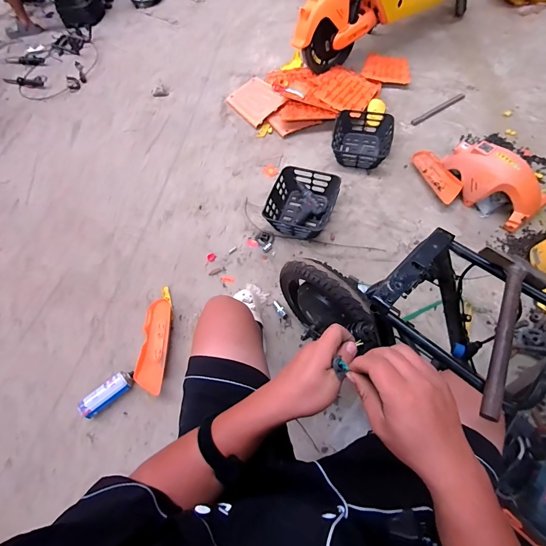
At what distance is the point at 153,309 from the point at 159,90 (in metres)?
1.73

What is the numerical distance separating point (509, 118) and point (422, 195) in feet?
3.04

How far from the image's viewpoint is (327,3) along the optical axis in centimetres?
182.3

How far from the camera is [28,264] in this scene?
147.1cm

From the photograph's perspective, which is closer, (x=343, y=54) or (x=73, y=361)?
(x=73, y=361)

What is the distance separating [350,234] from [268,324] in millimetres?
569

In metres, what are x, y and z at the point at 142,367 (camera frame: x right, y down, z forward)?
(-0.465, 0.337, 1.163)

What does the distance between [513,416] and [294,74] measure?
2.28 metres

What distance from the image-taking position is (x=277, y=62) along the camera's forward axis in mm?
2399

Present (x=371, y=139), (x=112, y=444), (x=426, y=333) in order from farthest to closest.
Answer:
(x=371, y=139) > (x=426, y=333) > (x=112, y=444)

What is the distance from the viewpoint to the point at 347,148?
182.2cm

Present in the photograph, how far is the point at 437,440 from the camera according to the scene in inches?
11.88

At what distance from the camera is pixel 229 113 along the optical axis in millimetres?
2029

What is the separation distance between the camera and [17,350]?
1.27 m

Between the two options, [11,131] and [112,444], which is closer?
[112,444]

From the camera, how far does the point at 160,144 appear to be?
192.7 centimetres

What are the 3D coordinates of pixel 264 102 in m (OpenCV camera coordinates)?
(-0.055, -1.035, 1.977)

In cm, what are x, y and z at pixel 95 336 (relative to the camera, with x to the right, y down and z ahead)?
(-68.6, 24.7, 125.8)

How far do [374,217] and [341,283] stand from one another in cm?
81.0

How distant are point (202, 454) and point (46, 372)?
1.09 metres

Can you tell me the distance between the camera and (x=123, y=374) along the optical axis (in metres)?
1.14

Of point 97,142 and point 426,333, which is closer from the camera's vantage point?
point 426,333

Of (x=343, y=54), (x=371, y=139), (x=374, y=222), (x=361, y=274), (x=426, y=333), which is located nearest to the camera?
(x=426, y=333)
